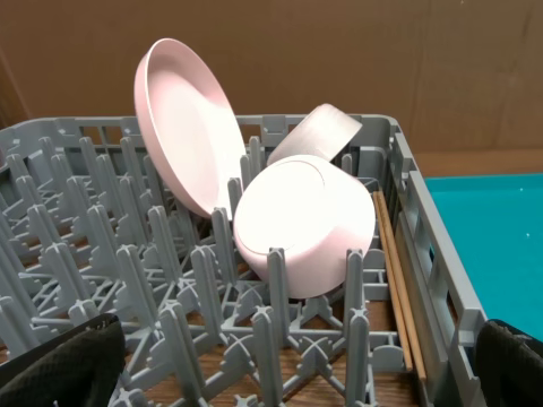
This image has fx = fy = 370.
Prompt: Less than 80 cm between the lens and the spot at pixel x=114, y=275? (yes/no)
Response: Yes.

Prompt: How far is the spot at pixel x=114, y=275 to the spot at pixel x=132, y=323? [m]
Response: About 0.070 m.

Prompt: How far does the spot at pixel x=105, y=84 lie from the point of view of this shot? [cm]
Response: About 60.7 cm.

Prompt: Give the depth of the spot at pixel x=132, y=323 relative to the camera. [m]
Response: About 0.296 m.

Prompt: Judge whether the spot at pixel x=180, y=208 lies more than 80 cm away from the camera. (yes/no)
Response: No.

